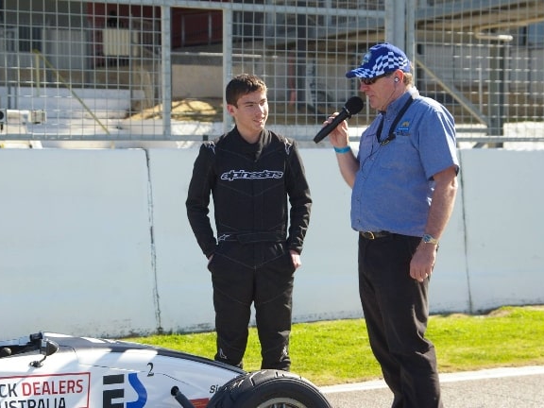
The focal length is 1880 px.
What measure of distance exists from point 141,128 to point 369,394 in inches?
153

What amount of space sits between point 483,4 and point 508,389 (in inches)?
235

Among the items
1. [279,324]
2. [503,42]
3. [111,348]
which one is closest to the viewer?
[111,348]

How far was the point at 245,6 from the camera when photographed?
1516cm

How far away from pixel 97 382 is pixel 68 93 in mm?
6805

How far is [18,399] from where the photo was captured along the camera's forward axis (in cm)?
805

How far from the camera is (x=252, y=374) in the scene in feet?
27.6

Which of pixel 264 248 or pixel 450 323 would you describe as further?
pixel 450 323

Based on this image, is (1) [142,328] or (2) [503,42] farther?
(2) [503,42]

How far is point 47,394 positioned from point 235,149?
2577 mm

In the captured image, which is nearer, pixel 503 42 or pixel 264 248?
pixel 264 248

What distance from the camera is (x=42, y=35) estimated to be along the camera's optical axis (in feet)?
49.0

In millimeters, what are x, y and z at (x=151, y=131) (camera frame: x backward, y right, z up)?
(-15075, -967, 580)

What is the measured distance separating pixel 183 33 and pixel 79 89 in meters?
6.62

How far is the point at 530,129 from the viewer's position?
17083mm

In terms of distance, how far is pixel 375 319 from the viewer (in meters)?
9.95

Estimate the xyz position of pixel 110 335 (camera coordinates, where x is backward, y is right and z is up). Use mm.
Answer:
(-14037, -1211, -985)

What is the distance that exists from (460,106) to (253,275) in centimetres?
769

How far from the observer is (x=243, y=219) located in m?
10.2

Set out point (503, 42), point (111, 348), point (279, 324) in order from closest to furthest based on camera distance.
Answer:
point (111, 348), point (279, 324), point (503, 42)

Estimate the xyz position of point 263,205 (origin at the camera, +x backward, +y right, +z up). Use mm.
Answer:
(-10282, -44, -8)

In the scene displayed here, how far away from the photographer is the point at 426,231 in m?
9.15

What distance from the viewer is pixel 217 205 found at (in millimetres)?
10400
